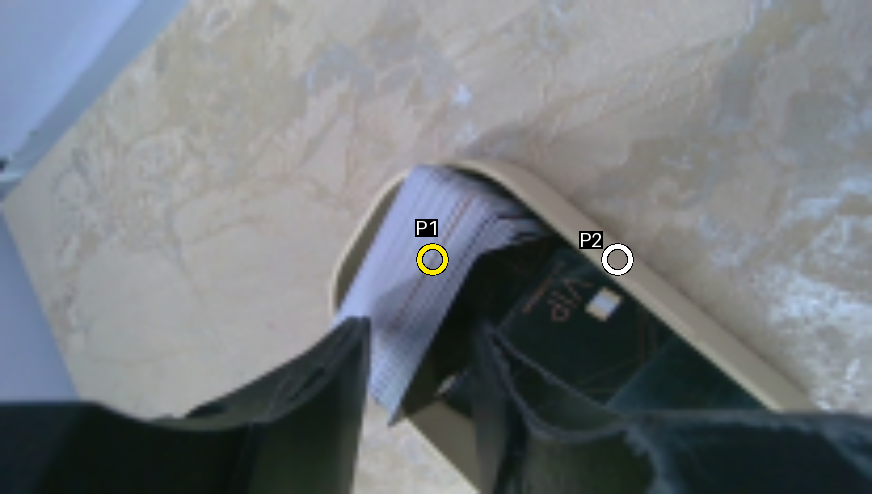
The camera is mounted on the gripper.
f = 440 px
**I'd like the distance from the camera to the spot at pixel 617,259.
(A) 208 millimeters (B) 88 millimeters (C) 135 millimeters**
C

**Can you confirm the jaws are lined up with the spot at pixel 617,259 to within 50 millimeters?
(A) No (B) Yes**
A

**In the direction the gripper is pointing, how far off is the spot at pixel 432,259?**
7 millimeters.

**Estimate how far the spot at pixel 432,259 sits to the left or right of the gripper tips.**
Right by 5 millimeters.

